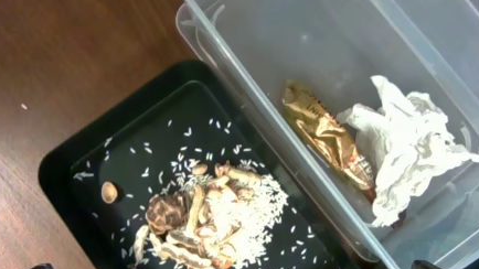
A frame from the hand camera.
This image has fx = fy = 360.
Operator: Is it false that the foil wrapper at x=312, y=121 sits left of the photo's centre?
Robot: Yes
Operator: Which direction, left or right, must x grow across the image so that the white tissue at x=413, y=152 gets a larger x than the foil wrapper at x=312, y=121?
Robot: Right
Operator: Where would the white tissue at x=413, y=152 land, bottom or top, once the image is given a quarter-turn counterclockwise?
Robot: Top
